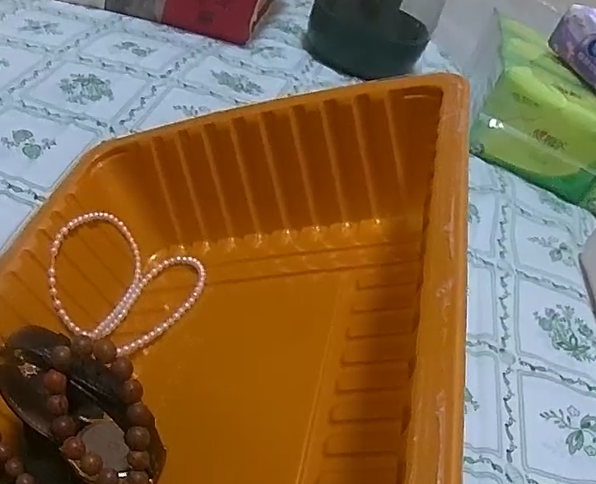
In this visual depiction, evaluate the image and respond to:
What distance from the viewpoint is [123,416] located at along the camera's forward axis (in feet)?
0.641

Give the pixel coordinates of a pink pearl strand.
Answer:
(121, 281)

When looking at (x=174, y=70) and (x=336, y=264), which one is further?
(x=174, y=70)

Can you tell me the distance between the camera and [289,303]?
274 mm

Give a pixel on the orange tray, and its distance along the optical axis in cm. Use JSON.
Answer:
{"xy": [434, 372], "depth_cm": 12.8}

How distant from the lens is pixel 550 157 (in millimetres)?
526

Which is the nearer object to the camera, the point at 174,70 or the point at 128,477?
the point at 128,477

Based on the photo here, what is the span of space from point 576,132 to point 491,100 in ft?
0.268

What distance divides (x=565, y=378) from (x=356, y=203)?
0.181 meters

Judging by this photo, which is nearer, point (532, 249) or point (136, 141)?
point (136, 141)

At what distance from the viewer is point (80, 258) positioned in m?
0.293

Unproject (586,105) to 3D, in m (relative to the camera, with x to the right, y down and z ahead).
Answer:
(0.255, -0.134, 0.512)

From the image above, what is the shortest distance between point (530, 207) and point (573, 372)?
173 mm

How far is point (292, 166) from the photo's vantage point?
30.7 centimetres

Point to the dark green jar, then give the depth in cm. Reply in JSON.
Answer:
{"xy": [384, 2], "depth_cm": 56.5}

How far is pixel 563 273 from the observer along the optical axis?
433mm

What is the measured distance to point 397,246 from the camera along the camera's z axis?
0.929ft

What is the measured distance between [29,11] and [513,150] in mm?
480

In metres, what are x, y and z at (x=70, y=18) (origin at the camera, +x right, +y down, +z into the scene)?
(-0.223, -0.223, 0.546)

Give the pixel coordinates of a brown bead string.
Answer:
(6, 454)

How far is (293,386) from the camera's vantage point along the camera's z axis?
0.763 ft

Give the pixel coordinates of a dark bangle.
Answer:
[80, 405]
